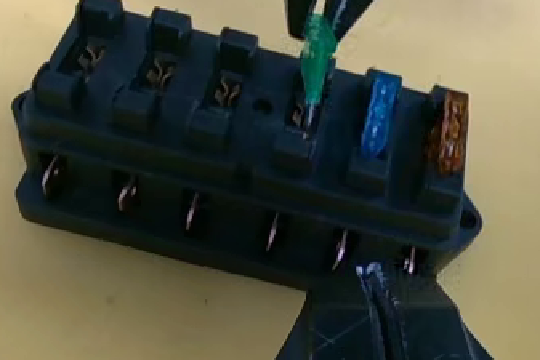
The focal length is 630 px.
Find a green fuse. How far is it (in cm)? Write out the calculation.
Pixel: (316, 56)
Opposite edges: (307, 107), (325, 18)
Apparent size = √((325 - 307)² + (107 - 18)²) = 91 px
True size ≈ 1.8 cm
Distance from the camera = focal length · true size / apparent size = 630 · 1.8 / 91 = 12.5 cm
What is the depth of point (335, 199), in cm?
12.6
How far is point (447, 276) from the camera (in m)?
0.152
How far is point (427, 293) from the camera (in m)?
0.080
